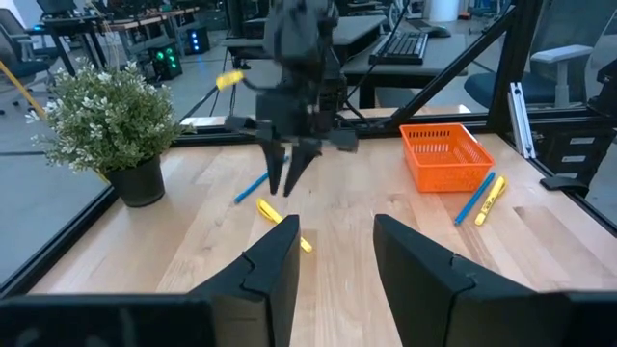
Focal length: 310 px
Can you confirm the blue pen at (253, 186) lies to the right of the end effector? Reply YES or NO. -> NO
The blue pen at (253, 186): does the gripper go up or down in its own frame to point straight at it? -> down
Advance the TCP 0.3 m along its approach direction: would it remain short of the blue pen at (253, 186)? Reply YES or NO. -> YES
